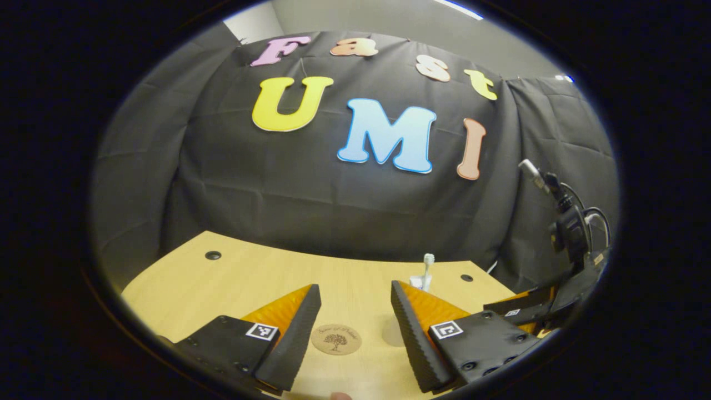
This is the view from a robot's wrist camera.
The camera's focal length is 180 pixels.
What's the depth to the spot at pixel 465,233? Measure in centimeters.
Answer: ~81.3 cm.
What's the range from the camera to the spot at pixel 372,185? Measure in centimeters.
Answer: ~75.3 cm.
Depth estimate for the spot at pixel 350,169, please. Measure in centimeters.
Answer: ~73.7 cm.
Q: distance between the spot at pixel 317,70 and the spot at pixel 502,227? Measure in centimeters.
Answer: ~147.3 cm.
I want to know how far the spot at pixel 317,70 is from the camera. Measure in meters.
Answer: ~0.655 m.
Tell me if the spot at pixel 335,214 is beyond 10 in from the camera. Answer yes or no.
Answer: Yes.
